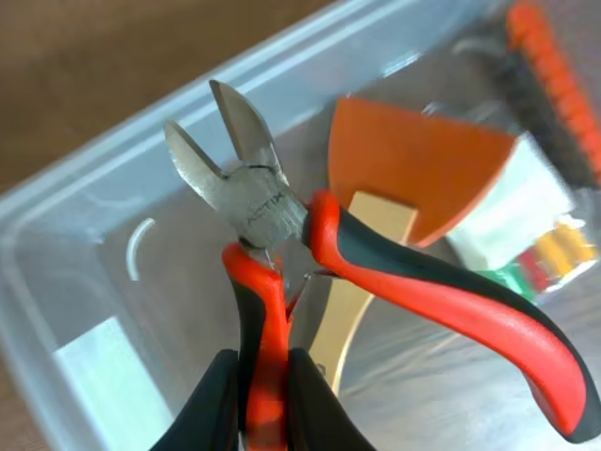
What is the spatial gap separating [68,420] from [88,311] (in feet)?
0.212

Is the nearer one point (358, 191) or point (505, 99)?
point (358, 191)

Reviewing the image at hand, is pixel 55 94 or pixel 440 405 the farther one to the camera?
pixel 440 405

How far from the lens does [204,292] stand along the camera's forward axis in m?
0.241

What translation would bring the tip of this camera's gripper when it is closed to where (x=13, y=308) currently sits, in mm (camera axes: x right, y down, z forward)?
(-97, -3, 45)

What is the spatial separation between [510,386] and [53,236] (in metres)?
0.276

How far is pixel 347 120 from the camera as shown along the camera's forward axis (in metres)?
0.238

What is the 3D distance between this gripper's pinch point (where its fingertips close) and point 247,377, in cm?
1.5

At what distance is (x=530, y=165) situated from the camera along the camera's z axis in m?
0.229

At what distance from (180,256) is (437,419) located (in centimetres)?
18.7

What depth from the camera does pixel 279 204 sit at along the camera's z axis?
8.5 cm

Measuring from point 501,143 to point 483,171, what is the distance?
16 millimetres

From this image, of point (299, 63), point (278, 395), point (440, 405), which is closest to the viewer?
point (278, 395)

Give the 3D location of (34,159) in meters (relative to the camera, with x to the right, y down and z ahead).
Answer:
(-0.159, -0.039, 0.229)

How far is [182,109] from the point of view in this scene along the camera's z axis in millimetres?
151

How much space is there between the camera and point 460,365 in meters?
0.259

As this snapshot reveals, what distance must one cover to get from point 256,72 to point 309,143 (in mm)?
97

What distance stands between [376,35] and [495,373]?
21.2 cm

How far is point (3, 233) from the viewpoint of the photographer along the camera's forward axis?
0.460 ft

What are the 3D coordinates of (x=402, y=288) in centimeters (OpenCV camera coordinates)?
(2.0, 1.3, 8.5)

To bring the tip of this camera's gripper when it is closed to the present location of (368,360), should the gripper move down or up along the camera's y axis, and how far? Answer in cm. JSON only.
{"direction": "down", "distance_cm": 4.8}

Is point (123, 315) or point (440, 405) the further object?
point (440, 405)

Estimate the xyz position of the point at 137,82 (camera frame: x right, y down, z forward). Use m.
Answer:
(-0.099, -0.087, 0.237)

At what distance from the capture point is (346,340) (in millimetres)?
220

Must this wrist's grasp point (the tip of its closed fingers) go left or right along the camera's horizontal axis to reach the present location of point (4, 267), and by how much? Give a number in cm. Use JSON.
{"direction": "left", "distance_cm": 10.1}

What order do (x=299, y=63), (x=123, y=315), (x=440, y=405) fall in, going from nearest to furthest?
1. (x=299, y=63)
2. (x=123, y=315)
3. (x=440, y=405)

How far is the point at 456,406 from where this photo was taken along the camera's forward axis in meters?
0.259
